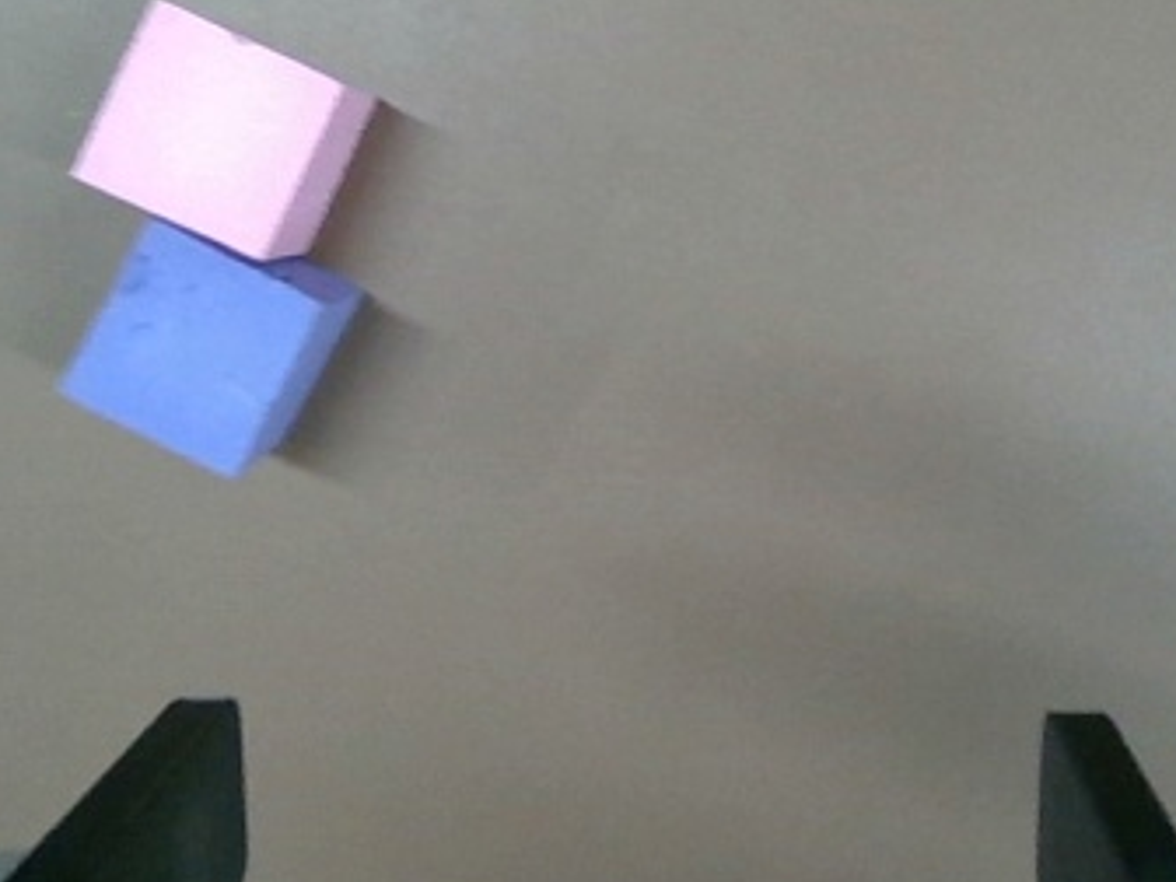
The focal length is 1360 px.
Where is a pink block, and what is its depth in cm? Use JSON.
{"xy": [215, 134], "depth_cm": 41.0}
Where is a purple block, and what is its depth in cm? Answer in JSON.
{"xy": [208, 344], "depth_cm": 41.3}
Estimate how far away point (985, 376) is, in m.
0.492
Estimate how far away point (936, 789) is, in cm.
49.8
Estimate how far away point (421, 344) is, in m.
0.476
